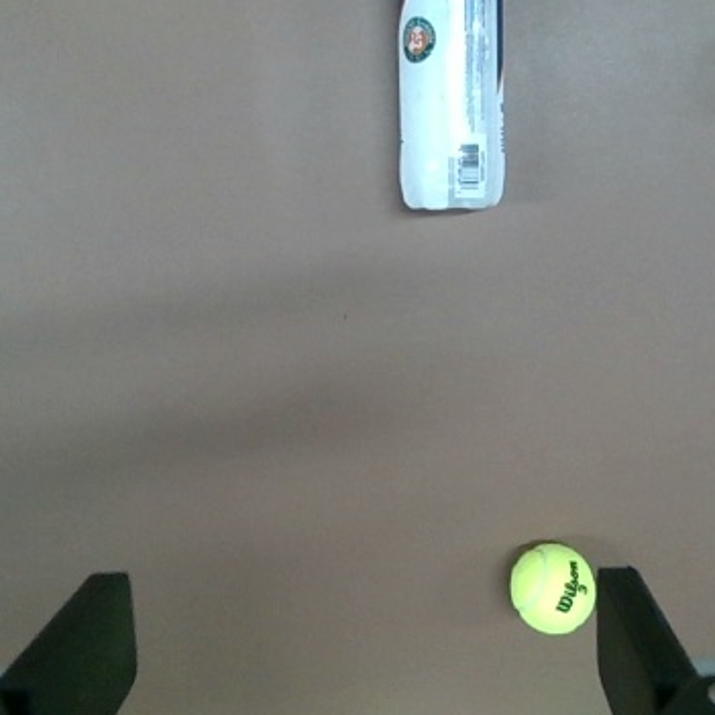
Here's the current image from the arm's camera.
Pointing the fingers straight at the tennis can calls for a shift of 3.6 cm right and 18.1 cm up.
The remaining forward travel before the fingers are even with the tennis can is 38.5 cm.
